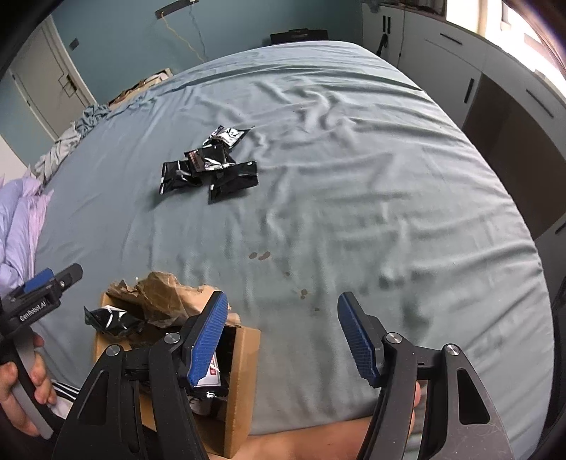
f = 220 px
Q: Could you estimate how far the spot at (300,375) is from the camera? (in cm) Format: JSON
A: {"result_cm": 19.9}
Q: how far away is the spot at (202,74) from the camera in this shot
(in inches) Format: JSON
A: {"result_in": 23.1}
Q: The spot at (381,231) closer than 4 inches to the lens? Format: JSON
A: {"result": false}
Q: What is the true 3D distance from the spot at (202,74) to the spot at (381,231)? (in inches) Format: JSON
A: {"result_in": 31.4}
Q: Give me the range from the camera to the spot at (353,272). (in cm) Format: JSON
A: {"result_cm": 23.1}
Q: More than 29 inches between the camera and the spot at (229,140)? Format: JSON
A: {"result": false}
